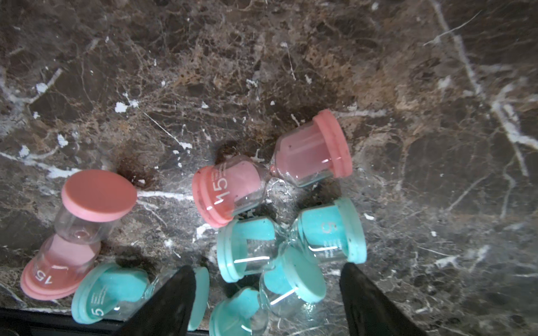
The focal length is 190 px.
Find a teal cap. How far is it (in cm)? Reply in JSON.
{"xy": [113, 284], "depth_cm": 16.6}
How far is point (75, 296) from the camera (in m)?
0.15
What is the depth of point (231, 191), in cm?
12.2
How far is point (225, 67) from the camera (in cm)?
13.6
